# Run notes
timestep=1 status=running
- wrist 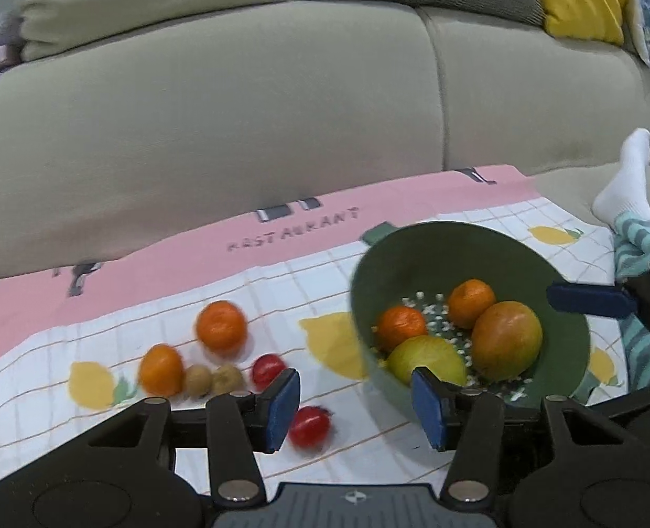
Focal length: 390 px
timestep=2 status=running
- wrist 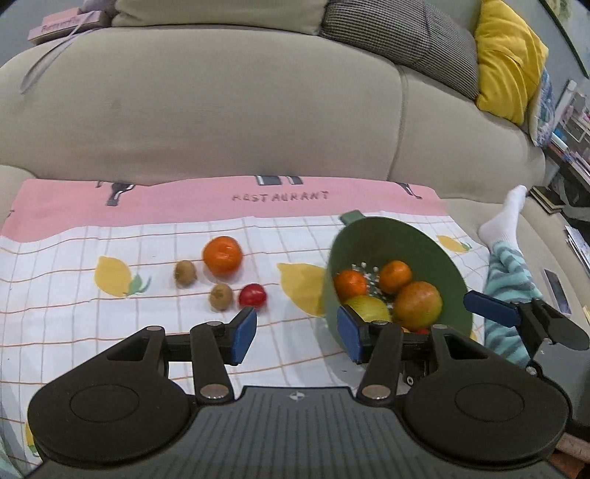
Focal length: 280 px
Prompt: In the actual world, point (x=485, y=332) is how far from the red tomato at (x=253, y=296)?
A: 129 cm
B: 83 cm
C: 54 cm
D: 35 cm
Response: D

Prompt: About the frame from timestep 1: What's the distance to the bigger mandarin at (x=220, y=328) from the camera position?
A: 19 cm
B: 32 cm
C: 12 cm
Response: B

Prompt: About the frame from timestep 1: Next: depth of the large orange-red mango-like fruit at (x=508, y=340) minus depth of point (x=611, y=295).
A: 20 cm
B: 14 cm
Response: B

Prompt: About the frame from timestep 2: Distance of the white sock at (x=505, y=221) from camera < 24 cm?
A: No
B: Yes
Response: A

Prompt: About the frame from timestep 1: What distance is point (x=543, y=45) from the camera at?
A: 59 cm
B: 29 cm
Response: A

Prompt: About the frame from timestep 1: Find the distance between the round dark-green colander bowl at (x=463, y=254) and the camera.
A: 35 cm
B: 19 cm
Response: A

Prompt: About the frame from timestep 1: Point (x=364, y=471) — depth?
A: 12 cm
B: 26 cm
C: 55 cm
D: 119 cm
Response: B

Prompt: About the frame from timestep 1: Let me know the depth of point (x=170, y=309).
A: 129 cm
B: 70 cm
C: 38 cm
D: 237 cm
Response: C

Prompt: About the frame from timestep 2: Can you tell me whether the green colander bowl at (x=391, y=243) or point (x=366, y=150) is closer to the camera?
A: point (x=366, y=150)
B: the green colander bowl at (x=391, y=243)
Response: B

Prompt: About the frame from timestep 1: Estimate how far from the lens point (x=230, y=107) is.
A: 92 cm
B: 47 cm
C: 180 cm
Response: B

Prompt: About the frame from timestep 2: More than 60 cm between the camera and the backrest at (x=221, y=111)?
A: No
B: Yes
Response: A

